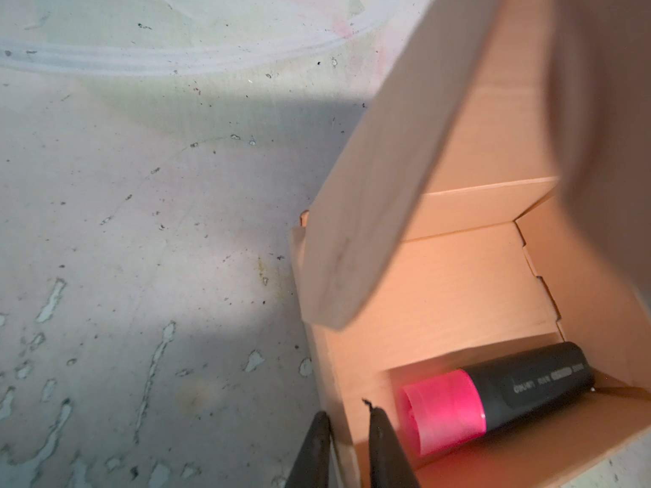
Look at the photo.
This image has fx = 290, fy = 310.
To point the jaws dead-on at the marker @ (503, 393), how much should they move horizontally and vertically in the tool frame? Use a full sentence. The sideways and vertical offset from the gripper's axis to the marker @ (503, 393) is 6.8 cm to the right and 2.2 cm down.
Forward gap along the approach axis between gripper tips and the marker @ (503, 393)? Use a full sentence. Along the tool axis, the marker @ (503, 393) sits beyond the tool tip by 2.4 cm.
